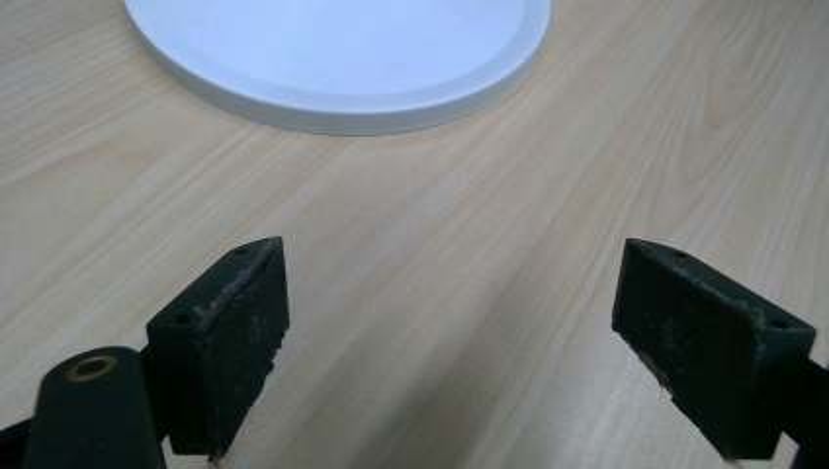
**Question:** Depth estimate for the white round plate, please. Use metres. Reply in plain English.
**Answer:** It's about 0.180 metres away.

